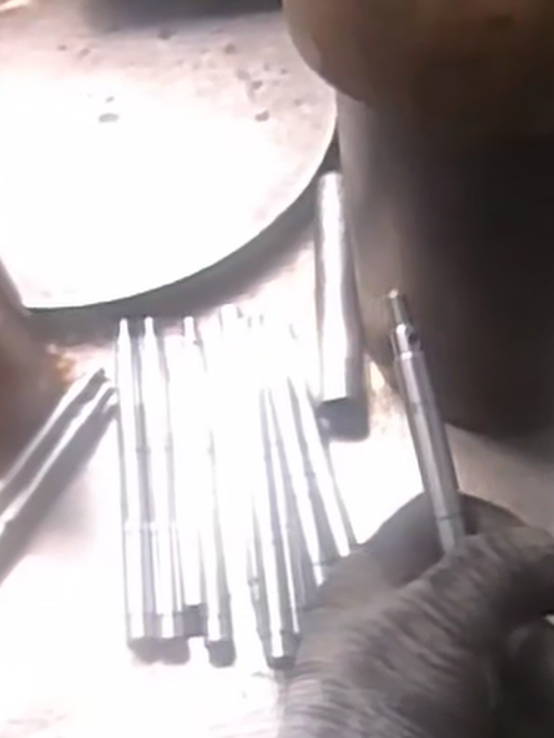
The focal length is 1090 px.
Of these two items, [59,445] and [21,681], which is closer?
[21,681]

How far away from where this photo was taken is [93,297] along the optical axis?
21.08 inches

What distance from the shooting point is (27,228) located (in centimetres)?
55.6

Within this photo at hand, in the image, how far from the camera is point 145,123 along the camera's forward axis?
0.592 meters

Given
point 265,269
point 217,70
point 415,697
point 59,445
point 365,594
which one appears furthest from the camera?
point 217,70

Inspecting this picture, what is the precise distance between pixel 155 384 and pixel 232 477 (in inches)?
2.48

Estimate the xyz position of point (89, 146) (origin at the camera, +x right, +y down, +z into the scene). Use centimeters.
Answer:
(-10.1, -12.0, 58.5)

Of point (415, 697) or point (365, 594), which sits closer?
point (415, 697)

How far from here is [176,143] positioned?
22.91 inches

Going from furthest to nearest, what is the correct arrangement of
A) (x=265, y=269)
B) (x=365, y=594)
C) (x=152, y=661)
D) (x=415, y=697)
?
1. (x=265, y=269)
2. (x=152, y=661)
3. (x=365, y=594)
4. (x=415, y=697)

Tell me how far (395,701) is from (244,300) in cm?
27.0

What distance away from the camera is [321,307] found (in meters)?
0.506

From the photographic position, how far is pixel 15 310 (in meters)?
0.470

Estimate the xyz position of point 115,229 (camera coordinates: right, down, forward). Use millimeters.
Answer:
(-81, -71, 554)

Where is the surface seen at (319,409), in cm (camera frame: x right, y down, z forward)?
(1.9, 1.8, 47.9)

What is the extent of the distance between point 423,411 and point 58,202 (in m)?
0.278

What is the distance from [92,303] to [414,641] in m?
0.285

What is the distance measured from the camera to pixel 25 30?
0.649 m

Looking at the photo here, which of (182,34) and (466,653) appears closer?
(466,653)

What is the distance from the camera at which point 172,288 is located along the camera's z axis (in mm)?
535

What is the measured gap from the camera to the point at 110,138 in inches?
23.13

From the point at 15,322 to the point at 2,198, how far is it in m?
0.124

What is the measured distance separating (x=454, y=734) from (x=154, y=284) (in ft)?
0.973
